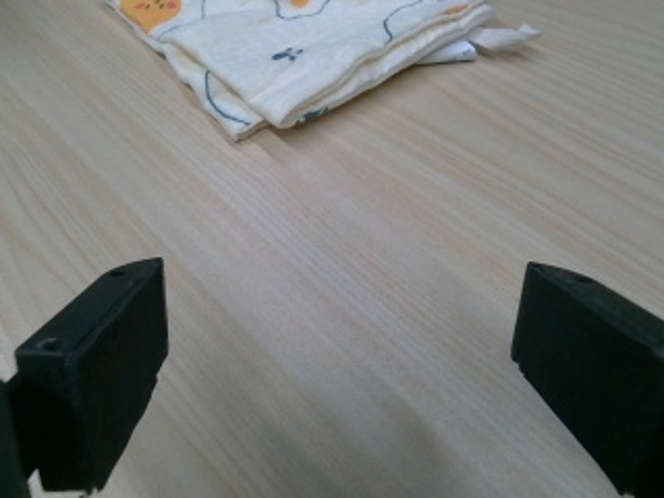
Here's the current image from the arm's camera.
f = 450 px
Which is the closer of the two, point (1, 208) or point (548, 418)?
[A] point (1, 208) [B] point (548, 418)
[B]
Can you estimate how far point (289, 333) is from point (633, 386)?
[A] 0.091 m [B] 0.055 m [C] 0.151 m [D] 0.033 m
[A]
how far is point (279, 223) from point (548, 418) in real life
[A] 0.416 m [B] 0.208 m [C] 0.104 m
[C]
